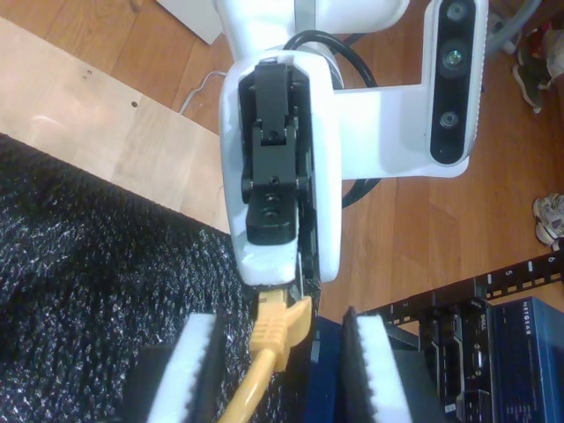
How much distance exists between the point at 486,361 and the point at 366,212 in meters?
1.66

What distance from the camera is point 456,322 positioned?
55.6cm

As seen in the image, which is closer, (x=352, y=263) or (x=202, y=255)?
(x=202, y=255)

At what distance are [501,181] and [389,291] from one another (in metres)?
1.21

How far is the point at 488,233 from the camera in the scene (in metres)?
2.66

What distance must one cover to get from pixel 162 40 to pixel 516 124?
2273 mm

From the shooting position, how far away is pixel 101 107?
2.178ft

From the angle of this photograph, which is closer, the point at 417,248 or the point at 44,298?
the point at 44,298

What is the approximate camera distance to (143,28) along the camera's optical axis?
186.1cm

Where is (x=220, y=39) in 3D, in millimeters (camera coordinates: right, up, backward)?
(-260, 653, -2070)

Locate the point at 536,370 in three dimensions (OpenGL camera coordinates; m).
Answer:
(0.218, -0.142, -0.476)

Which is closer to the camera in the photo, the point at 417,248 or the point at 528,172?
the point at 417,248

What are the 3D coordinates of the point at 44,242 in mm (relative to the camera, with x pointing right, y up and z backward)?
(-209, -29, -464)

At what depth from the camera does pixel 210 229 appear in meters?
0.58

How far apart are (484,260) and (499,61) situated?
1.48 m

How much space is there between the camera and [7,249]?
444 millimetres

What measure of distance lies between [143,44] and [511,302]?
5.346ft

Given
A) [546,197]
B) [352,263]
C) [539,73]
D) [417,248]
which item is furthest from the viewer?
[539,73]

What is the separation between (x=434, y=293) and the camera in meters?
0.59

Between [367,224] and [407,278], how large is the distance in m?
0.28

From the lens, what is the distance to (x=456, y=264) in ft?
7.91

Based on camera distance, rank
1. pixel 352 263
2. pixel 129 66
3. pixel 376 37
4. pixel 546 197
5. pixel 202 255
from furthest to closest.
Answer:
pixel 546 197, pixel 376 37, pixel 352 263, pixel 129 66, pixel 202 255

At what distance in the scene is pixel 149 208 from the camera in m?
0.54
